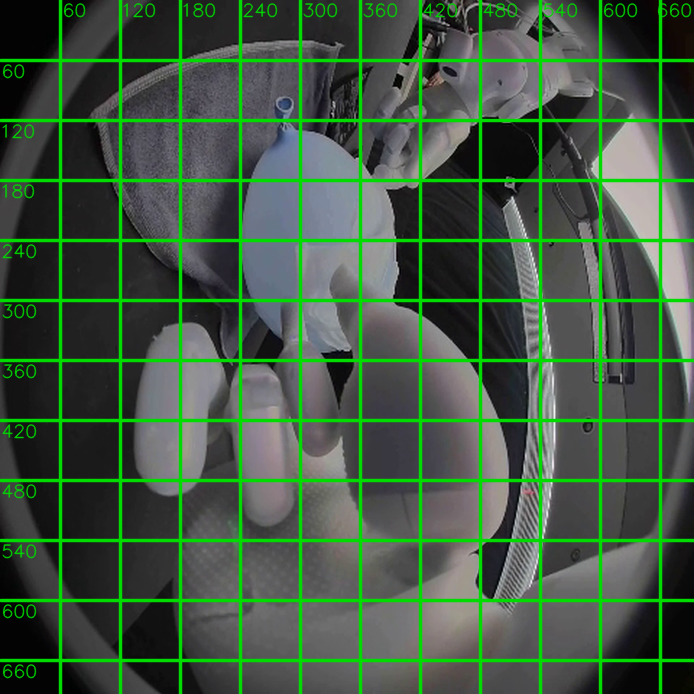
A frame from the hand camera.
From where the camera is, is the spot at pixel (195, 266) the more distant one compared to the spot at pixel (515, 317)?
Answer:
Nope.
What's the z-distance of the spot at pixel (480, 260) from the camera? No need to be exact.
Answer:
1262 mm.
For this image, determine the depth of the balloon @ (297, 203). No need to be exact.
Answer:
127 mm.
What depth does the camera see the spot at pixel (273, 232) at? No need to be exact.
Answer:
135 mm.
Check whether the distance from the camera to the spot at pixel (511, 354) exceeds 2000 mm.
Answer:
Nope.
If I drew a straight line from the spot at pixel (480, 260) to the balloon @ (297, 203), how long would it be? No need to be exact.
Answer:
1680 mm.
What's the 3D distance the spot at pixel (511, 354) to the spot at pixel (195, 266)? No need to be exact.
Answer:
1704 mm.
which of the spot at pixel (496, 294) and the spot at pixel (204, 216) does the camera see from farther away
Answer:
The spot at pixel (496, 294).
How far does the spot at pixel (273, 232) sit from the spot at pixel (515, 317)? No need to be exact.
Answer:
1875 mm.
